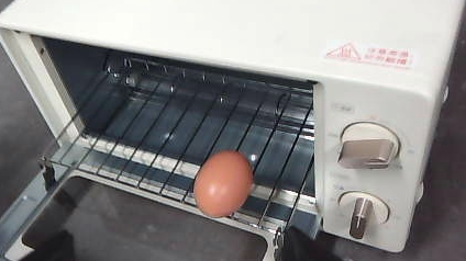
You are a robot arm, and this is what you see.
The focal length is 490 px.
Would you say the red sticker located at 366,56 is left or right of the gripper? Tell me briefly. Easy: right.
